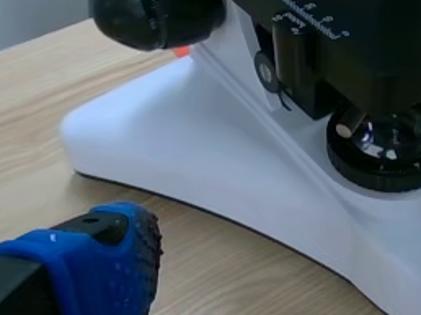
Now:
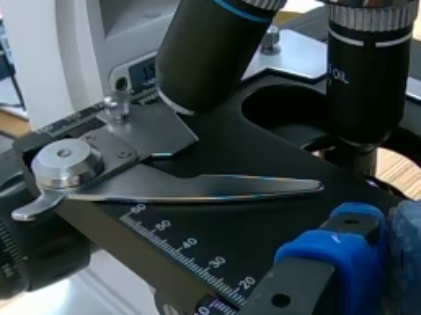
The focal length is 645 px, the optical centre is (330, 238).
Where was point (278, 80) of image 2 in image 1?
out of view
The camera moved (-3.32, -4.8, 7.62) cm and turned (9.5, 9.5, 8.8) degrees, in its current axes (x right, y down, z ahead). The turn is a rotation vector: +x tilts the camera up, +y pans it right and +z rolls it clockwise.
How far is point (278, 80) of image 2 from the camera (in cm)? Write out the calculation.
Same point in image 1: out of view, so can't triangulate
Depth ≈ 21.9 cm
